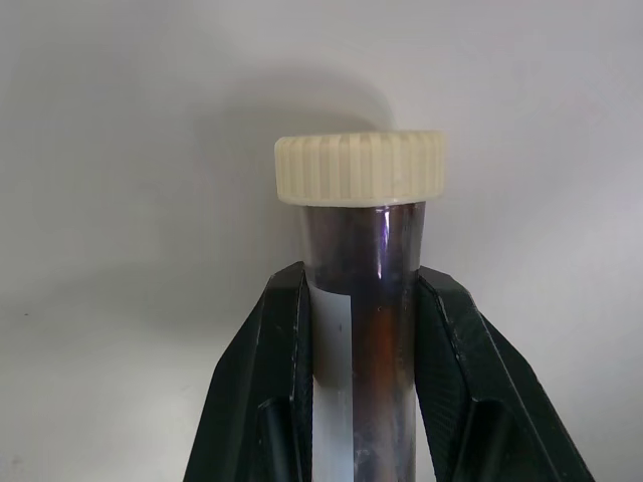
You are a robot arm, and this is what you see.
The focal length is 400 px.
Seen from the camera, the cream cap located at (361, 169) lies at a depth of 0.068 meters.
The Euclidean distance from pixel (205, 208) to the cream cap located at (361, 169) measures 0.049 meters.
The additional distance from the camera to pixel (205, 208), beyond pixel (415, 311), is 0.020 meters.
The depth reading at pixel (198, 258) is 0.104 meters.
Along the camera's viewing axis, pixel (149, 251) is 0.104 meters out.
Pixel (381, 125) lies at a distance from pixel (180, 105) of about 0.049 meters.
